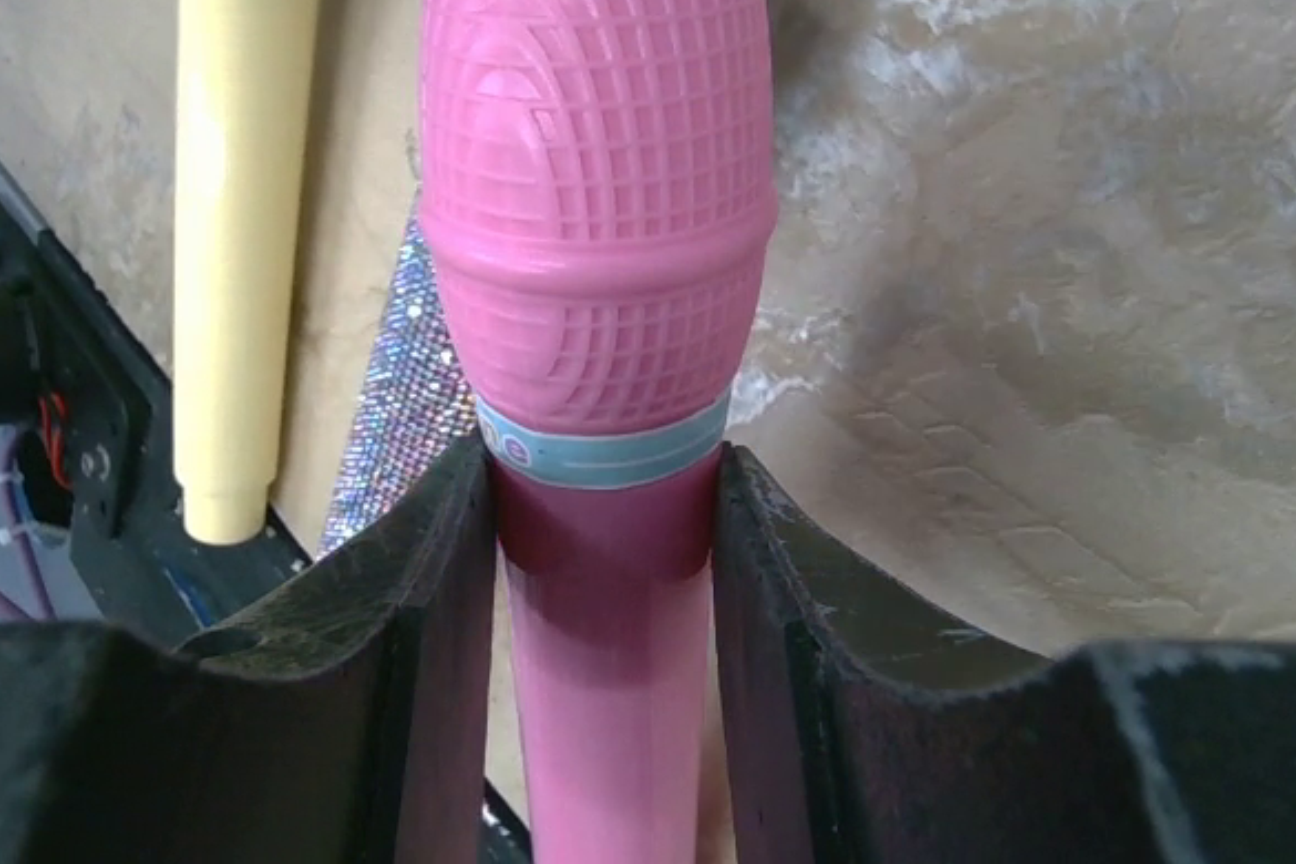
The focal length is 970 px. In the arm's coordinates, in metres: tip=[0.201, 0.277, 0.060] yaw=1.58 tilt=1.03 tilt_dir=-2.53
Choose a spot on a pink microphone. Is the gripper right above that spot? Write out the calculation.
Pink microphone: at (597, 207)
Spot straight below the gripper: (783, 479)
Offset right in the image ≈ 0.031 m (as if seen from straight overhead; perspective puts the point's pixel left of the landing spot)
Offset up in the image ≈ 0.042 m
Image right, in the arm's axes = (cos(yaw), sin(yaw)) = (cos(1.58), sin(1.58)) = (-0.009, 1.000)
Image up, in the arm's axes = (-sin(yaw), cos(yaw)) = (-1.000, -0.009)
Move = offset right × image right + offset up × image up = 0.031 × (-0.009, 1.000) + 0.042 × (-1.000, -0.009) = (-0.042, 0.031) m
Target = tip + move = (0.201, 0.277) + (-0.042, 0.031) = (0.159, 0.308) m
Length of the move = √((-0.042)² + 0.031²) = 0.052 m
Lined up (within 0.02 m)? 0.052 ≥ 0.02, so no
